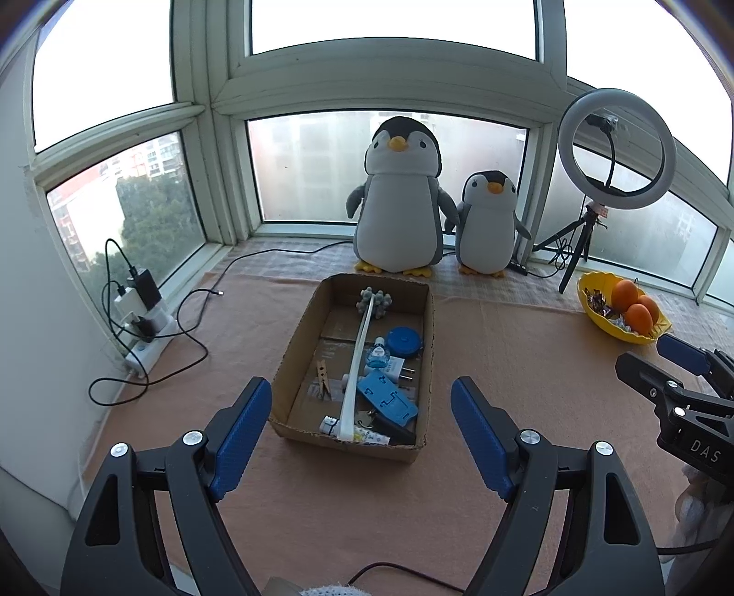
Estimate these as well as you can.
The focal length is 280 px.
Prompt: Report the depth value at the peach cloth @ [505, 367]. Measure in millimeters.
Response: 378 mm

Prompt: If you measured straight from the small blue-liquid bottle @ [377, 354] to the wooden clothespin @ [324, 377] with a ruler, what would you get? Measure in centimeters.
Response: 8.0 cm

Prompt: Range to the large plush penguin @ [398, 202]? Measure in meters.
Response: 0.478 m

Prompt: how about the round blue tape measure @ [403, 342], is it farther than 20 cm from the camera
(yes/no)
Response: yes

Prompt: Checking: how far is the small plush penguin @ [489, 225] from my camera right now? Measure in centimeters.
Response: 48.5 cm

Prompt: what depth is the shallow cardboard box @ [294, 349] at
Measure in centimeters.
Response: 35.2 cm

